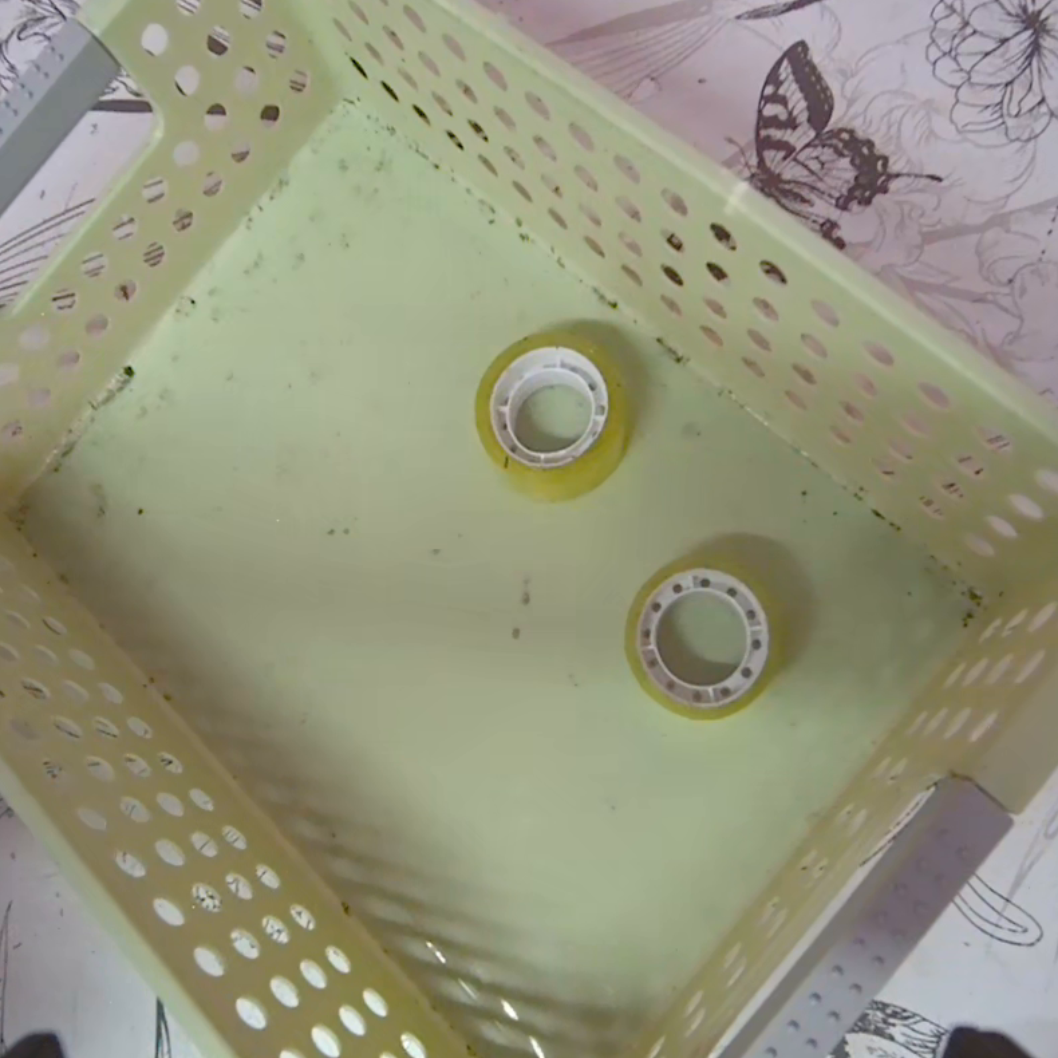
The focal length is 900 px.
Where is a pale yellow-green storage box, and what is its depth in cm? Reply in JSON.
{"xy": [510, 918], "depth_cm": 26.4}
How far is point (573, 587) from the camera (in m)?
0.28
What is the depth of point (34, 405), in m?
0.30
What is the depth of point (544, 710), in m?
0.27
